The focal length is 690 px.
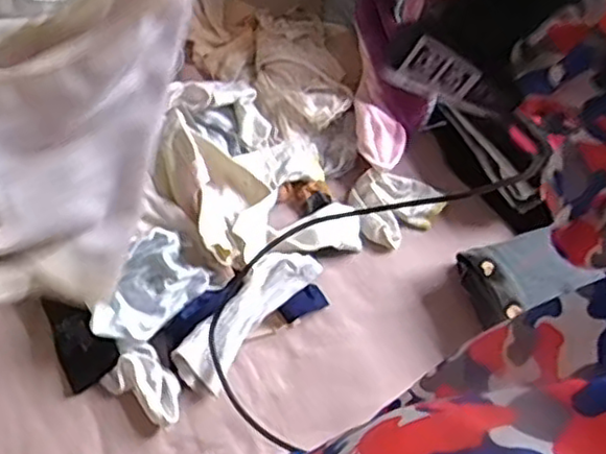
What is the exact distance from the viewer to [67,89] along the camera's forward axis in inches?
14.12

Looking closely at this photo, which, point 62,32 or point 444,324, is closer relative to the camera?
point 62,32

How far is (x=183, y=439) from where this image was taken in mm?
830

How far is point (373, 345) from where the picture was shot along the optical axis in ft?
3.052

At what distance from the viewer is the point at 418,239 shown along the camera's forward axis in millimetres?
1011

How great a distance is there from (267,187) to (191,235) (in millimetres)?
148

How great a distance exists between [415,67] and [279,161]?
664 millimetres

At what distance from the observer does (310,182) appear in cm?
101.7

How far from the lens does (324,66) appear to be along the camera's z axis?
1079 millimetres

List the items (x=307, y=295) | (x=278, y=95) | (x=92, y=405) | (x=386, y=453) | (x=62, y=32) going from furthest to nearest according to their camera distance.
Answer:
(x=278, y=95) → (x=307, y=295) → (x=92, y=405) → (x=62, y=32) → (x=386, y=453)

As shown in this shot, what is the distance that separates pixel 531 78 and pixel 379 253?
2.142ft

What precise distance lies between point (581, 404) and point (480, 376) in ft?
0.468

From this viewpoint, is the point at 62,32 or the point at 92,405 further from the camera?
the point at 92,405

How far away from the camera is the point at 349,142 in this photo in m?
1.056

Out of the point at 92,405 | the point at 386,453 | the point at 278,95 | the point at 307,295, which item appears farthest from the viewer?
the point at 278,95

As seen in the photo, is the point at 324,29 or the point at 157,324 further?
the point at 324,29

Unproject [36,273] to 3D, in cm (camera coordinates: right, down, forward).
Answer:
(-16.4, 2.9, 41.1)

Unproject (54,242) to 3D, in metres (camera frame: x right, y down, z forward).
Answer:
(-0.155, 0.010, 0.419)

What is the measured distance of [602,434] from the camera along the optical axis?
0.782 ft

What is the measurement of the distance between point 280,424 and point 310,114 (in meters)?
0.455

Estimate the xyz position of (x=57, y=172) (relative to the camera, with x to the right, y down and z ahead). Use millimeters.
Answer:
(-145, -32, 395)

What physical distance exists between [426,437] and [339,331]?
2.201 ft

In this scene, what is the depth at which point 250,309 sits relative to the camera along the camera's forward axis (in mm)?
890
